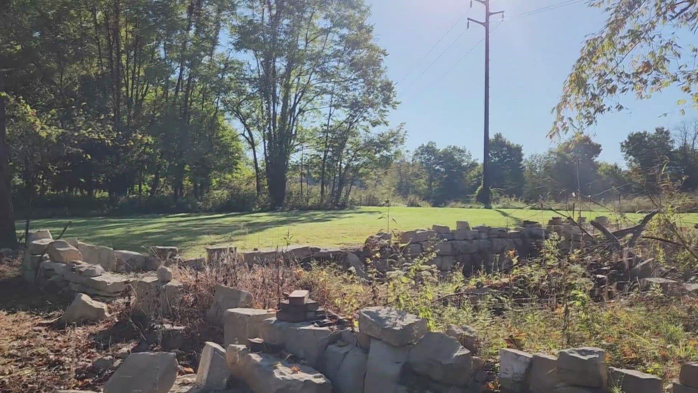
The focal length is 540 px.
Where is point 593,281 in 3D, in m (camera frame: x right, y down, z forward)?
(2.49, 0.86, 5.54)

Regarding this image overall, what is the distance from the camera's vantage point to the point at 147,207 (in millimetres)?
22922

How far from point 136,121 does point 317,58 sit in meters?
9.65

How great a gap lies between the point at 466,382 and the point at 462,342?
1.00 ft

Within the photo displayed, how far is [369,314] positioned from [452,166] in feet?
171

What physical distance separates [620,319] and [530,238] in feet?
22.3

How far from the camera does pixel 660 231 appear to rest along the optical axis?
19.1 feet

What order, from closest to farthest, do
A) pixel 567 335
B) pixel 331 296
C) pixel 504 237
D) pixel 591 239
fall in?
pixel 567 335 < pixel 331 296 < pixel 591 239 < pixel 504 237

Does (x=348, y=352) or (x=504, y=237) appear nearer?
(x=348, y=352)

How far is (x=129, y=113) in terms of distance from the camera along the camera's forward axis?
2520 centimetres

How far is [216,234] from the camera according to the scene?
11305mm

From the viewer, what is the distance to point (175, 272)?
6785mm

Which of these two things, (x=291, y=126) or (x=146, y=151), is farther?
(x=291, y=126)

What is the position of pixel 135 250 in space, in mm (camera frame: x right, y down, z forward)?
(-3640, 920, 9258)

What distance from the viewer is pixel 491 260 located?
1008 cm

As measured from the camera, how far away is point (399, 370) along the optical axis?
3.44 m

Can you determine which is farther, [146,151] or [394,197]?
[394,197]

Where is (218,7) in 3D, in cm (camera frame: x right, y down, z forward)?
(-648, -938, 2692)

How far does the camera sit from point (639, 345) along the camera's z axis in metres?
3.38

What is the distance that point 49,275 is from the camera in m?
7.93

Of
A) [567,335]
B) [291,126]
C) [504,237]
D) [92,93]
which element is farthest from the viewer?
[291,126]

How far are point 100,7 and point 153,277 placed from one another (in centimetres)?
1975

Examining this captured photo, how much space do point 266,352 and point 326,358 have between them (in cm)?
49
